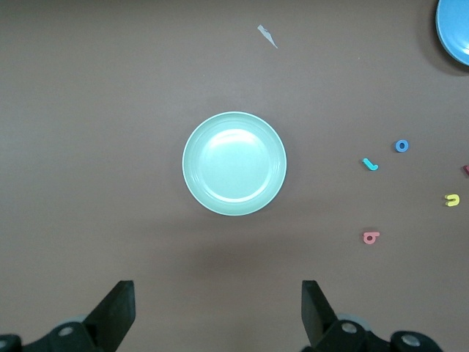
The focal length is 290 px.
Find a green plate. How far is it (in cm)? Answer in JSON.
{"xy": [233, 157], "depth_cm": 55.7}
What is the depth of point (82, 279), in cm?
58.5
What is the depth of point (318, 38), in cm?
53.9
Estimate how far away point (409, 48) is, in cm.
54.1
